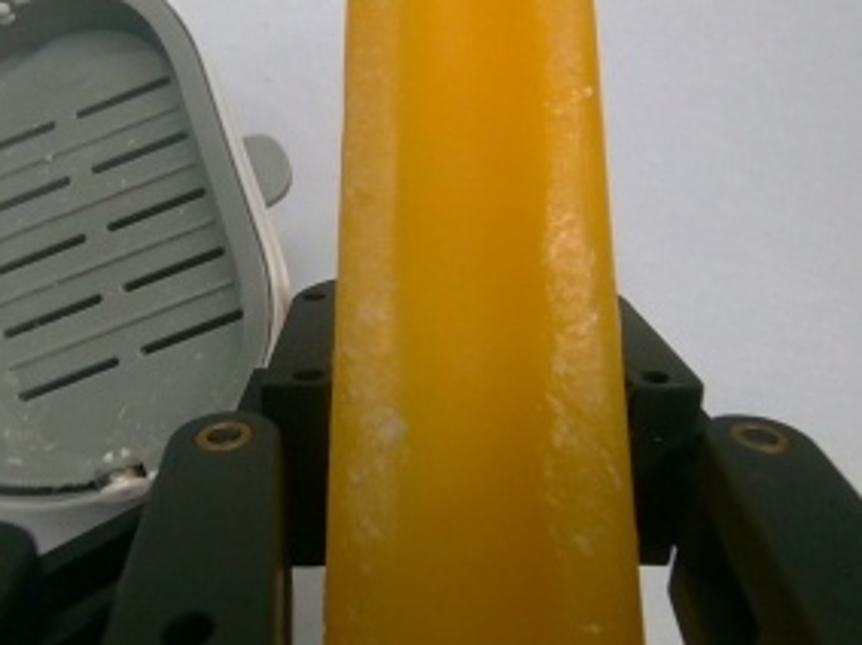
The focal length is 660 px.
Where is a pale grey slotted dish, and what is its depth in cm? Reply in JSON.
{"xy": [53, 281], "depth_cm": 16.1}
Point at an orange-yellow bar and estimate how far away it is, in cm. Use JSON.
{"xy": [479, 579], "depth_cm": 6.9}
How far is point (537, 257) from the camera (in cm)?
7.8
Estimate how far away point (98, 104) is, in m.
0.169
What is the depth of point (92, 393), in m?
0.155
